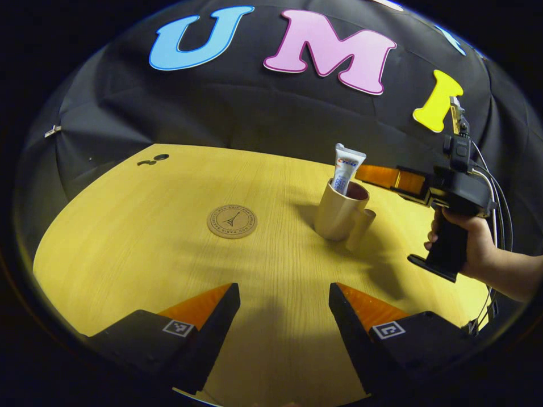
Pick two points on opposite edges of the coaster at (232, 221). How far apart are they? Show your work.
Real size ≈ 9.1 cm
Edges: (207, 221), (257, 221)
Size in pixels = 257 - 207 = 50 px
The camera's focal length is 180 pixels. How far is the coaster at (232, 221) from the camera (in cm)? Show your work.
Depth = focal length × real size / size in pixels = 180 × 9.1 / 50 = 32.8 cm
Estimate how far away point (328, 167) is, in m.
0.613
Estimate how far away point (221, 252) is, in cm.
25.9
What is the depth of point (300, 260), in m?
0.274
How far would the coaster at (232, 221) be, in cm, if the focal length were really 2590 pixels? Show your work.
Depth = focal length × real size / size in pixels = 2590 × 9.1 / 50 = 471.4 cm
